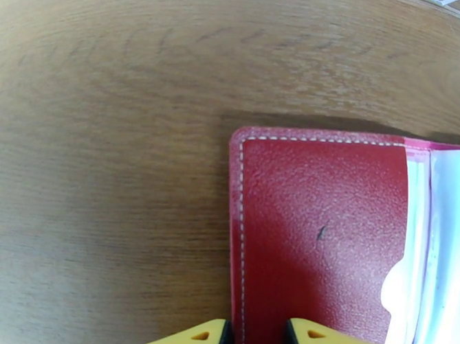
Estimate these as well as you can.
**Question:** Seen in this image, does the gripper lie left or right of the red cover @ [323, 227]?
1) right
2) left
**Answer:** 2

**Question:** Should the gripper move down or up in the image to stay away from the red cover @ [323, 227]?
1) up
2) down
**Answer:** 2

